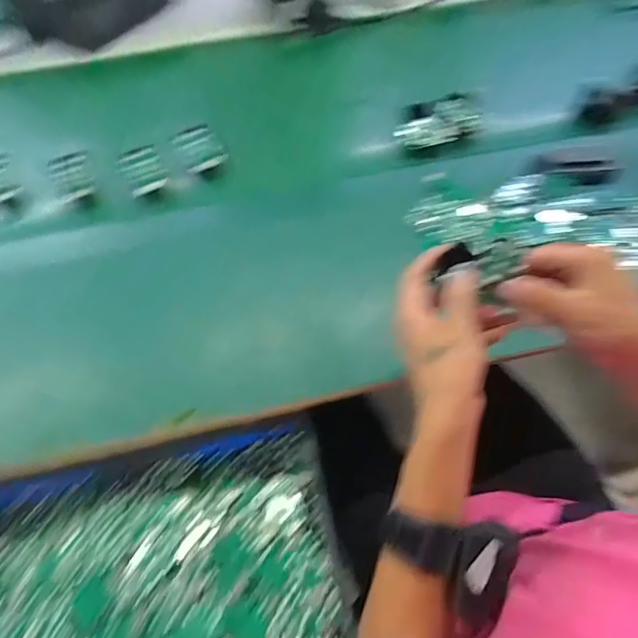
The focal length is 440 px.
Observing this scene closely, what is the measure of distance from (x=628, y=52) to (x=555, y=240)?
783 millimetres

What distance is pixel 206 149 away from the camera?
63.2cm

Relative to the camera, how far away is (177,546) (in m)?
0.486

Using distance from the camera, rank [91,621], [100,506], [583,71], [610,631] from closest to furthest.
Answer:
[610,631]
[91,621]
[100,506]
[583,71]

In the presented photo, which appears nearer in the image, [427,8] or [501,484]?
[501,484]

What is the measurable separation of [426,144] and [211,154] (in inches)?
12.14

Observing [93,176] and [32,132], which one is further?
[32,132]

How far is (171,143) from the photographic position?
24.40 inches

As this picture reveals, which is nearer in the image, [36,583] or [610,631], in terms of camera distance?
[610,631]

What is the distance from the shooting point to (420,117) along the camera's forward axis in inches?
25.20

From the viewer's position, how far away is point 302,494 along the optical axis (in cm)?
51.4

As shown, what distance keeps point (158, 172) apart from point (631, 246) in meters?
0.634

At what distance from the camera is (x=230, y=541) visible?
0.497m

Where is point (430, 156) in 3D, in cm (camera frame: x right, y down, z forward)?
(15.9, -23.1, 62.4)

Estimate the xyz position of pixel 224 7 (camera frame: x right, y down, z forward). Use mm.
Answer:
(-181, -597, 842)

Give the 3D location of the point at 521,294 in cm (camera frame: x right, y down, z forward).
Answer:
(16.7, -2.0, 36.2)

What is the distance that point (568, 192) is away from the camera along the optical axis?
0.587 m

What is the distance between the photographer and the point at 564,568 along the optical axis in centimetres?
26.9

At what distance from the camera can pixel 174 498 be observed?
51.3 centimetres

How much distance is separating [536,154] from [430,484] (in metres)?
0.521

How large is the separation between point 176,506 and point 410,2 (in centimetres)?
91.9

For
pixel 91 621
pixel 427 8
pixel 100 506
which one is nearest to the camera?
pixel 91 621

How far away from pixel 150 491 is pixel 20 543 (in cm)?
15.6
